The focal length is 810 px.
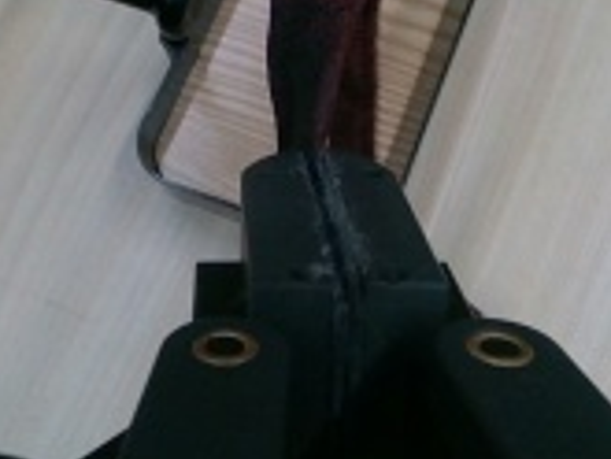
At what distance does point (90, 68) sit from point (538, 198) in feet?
0.618

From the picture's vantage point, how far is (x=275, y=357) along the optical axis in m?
0.073

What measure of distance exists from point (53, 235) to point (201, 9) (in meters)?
0.110

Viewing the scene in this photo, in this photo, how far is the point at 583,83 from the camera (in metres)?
0.319

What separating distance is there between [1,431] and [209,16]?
0.597 ft

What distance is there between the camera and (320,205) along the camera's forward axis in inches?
4.05

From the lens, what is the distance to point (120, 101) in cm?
32.8

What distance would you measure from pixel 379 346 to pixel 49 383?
25.1cm

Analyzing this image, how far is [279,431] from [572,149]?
0.275 m

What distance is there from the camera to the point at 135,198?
12.57 inches

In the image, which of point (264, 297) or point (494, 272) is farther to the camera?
point (494, 272)

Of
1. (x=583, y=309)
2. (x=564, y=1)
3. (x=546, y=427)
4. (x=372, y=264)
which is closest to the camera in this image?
(x=546, y=427)

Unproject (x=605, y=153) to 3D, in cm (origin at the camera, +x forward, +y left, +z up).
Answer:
(31.4, -11.3, 2.9)

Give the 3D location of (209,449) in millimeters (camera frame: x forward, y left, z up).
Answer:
(62, 7, -17)

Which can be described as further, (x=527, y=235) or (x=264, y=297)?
(x=527, y=235)

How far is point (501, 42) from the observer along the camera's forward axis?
324 mm

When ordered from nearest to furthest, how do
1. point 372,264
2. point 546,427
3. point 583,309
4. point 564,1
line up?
1. point 546,427
2. point 372,264
3. point 583,309
4. point 564,1

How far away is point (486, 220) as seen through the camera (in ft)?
1.021

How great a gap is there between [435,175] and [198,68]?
10.3 centimetres

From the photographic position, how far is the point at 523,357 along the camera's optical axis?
0.255 feet

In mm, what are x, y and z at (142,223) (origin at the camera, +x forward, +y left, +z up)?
(317, 65, 2)

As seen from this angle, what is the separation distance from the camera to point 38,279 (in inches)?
12.39
